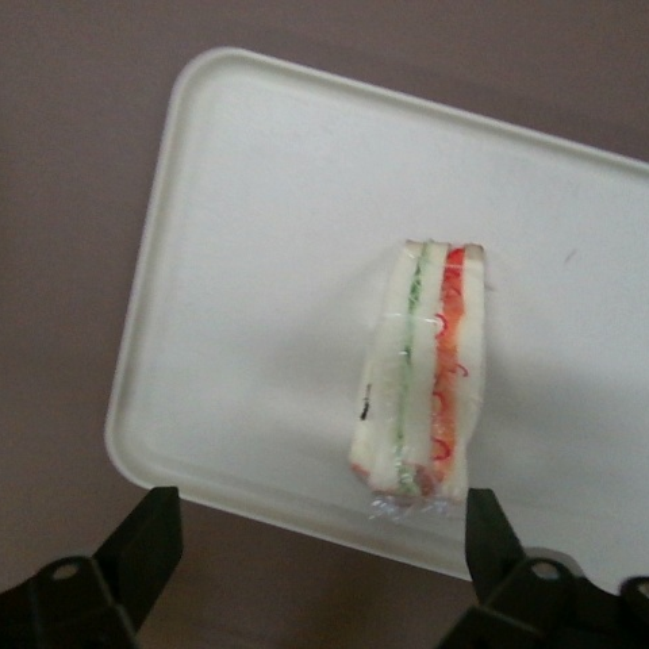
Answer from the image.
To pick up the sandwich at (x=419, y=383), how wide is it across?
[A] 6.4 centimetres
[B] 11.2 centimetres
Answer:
A
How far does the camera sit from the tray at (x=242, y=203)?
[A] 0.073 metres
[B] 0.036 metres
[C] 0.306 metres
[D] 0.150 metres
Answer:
C
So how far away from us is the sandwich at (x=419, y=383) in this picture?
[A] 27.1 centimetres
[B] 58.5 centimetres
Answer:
A
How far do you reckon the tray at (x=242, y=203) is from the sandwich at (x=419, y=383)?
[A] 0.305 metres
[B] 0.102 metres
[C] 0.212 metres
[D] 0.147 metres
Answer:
D
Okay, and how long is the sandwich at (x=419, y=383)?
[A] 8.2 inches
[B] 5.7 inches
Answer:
B
